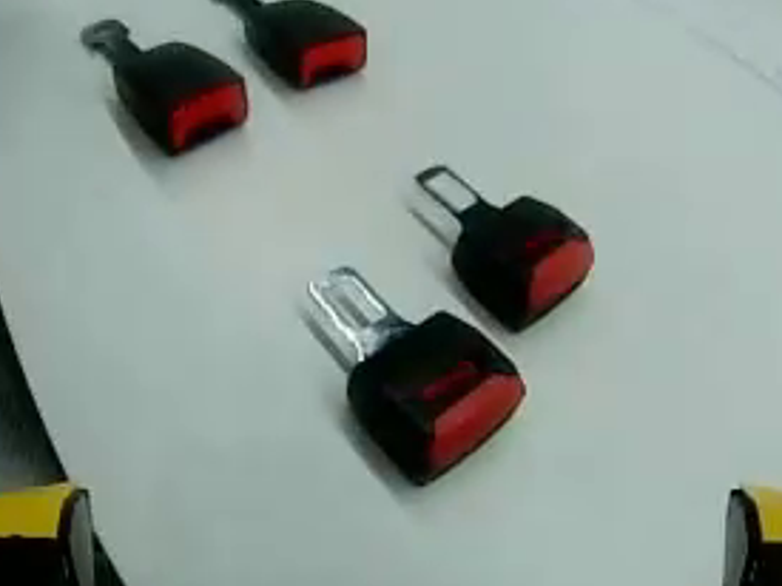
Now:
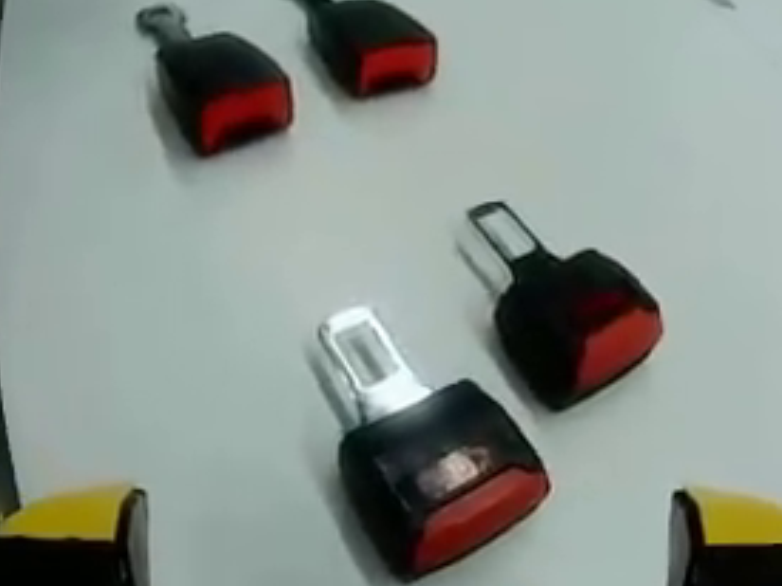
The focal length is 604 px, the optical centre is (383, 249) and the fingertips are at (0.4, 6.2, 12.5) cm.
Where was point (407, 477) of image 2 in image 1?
[413, 396]
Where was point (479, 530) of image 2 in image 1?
[476, 433]
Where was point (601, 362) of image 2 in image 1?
[547, 286]
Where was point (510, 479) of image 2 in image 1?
[495, 387]
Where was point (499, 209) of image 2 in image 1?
[441, 172]
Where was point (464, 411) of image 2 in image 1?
[449, 337]
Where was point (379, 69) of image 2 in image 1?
[317, 62]
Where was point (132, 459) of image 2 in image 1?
[153, 415]
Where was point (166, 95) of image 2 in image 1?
[127, 104]
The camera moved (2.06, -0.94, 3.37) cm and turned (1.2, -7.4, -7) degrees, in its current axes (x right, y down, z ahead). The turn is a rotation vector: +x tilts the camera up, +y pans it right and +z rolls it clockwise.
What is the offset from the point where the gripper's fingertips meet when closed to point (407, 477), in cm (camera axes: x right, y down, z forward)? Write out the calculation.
In image 1: (413, 396)
Lens distortion: too large to triangulate
Estimated depth ≈ 15.9 cm
Right of the camera ≈ 0.7 cm
Down from the camera ≈ 6.3 cm
From the fingertips = (right, down, depth) - fingertips = (0.7, 6.3, 15.9) - (0.4, 6.2, 12.5) = (0.3, 0.1, 3.4) cm
Between the fingers? no
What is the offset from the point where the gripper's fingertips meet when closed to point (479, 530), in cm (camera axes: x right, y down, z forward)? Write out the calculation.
In image 1: (476, 433)
Lens distortion: too large to triangulate
Estimated depth ≈ 16.0 cm
Right of the camera ≈ 2.8 cm
Down from the camera ≈ 8.2 cm
From the fingertips = (right, down, depth) - fingertips = (2.8, 8.2, 16.0) - (0.4, 6.2, 12.5) = (2.4, 2.0, 3.5) cm
Between the fingers? no
